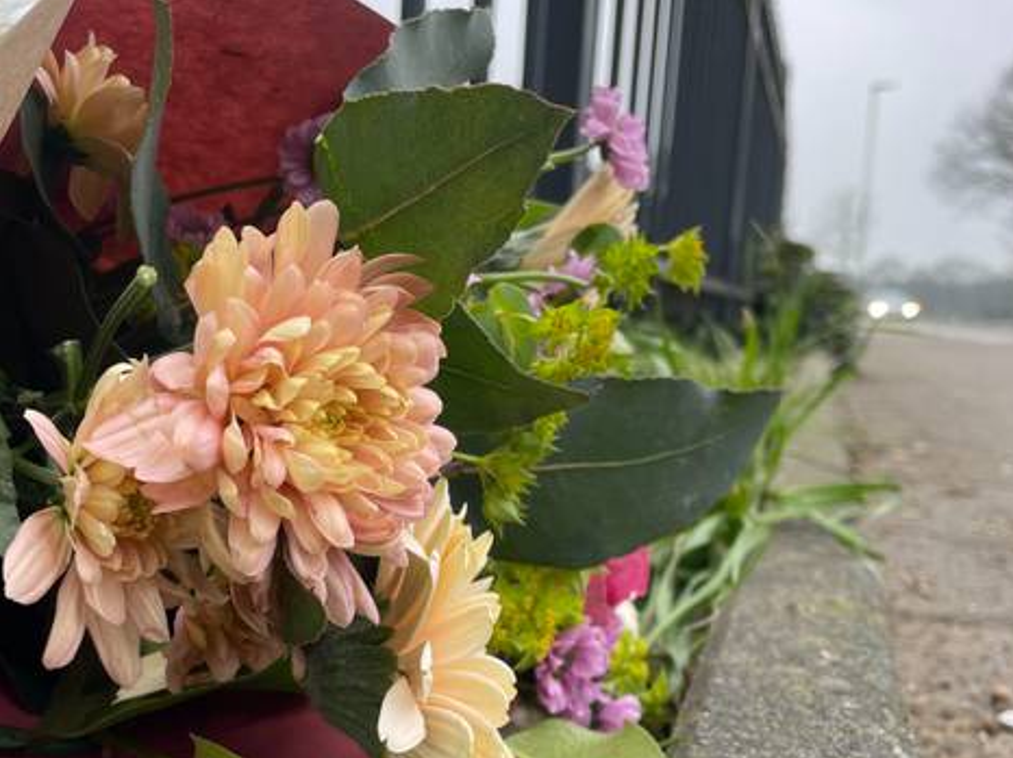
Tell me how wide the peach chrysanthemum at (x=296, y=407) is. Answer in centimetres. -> 8.0 centimetres
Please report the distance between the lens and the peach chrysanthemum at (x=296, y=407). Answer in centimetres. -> 34.5 centimetres
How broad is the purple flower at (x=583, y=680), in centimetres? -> 3.2 centimetres
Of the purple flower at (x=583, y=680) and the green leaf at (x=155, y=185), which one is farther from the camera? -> the purple flower
